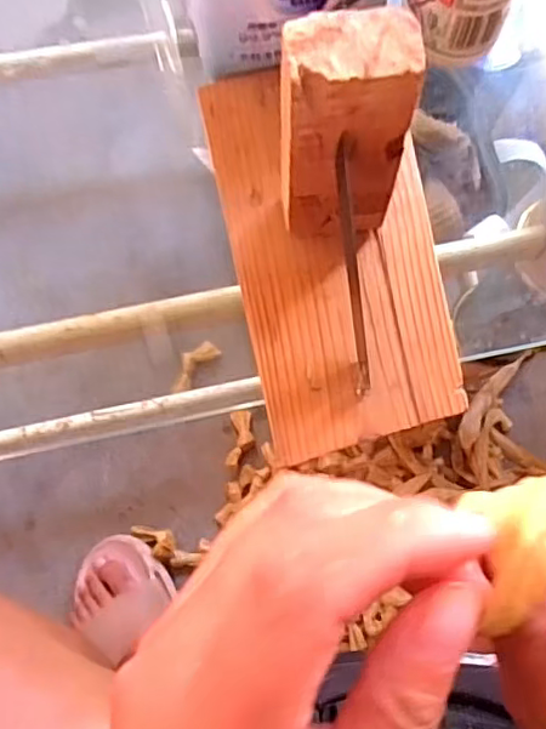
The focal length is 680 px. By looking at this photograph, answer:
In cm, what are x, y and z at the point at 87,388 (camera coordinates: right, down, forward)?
(-20.0, 3.8, 81.1)

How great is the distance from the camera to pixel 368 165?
268 millimetres

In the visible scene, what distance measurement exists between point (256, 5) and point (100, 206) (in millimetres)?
565

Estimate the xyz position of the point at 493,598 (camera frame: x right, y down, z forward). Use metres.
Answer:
(0.048, 0.051, 0.136)

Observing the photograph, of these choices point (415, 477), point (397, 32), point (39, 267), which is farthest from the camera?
point (39, 267)

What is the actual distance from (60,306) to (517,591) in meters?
0.751

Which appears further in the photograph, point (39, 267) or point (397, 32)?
point (39, 267)

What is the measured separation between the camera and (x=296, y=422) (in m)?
0.298

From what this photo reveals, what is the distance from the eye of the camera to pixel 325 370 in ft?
0.992

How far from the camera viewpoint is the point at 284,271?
1.027 ft

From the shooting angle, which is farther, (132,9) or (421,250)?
(132,9)

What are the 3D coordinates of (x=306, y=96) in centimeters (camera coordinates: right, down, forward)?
(1.3, -7.8, 23.3)

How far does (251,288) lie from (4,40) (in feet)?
0.566

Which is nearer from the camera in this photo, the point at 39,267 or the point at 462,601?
the point at 462,601

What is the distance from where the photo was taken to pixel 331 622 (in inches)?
4.48

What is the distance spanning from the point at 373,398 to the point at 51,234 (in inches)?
24.45

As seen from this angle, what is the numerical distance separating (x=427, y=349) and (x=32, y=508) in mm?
605

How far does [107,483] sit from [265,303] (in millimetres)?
529

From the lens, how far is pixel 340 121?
244 mm

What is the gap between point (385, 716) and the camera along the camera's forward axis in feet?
0.419

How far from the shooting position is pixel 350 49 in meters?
0.228

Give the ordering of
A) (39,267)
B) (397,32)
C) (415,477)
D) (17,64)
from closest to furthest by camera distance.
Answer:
1. (397,32)
2. (17,64)
3. (415,477)
4. (39,267)

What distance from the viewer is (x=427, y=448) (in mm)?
760
